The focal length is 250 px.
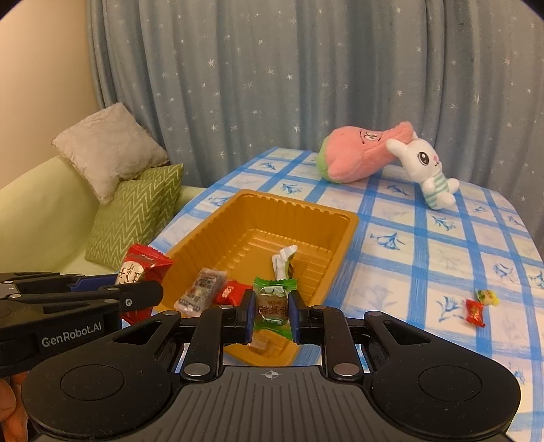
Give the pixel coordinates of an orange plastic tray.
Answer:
[343,234]

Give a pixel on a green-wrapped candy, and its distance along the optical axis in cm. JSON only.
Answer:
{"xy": [274, 303], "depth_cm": 13.2}

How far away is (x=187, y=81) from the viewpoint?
35.13 inches

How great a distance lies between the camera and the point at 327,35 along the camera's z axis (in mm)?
568

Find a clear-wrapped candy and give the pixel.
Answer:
(285, 261)

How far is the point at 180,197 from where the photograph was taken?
102.1 cm

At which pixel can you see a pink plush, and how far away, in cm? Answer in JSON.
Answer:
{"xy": [360, 153], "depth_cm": 51.1}

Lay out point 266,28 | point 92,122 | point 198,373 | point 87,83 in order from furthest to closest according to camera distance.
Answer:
point 87,83, point 92,122, point 266,28, point 198,373

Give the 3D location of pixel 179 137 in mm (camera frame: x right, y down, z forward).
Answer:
(-422, -451, 1061)

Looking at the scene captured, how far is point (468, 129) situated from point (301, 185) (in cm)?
52.3

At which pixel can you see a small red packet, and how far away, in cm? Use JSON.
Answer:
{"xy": [231, 292], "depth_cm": 31.5}

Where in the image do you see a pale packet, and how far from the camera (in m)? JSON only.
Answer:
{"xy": [200, 289], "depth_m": 0.330}

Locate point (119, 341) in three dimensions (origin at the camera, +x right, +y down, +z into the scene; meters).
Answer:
(-0.049, 0.034, 0.067)

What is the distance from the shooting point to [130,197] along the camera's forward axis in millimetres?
848

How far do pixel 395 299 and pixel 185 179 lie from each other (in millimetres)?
1115

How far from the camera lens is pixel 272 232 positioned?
0.450 m

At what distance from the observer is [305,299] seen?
33.6cm

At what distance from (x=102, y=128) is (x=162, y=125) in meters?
0.296

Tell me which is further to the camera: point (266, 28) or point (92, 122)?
point (92, 122)

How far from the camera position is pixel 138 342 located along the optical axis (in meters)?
0.072

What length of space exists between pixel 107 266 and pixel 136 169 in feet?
1.444

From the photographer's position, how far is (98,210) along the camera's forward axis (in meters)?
0.897

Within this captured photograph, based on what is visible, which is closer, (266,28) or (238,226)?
(238,226)
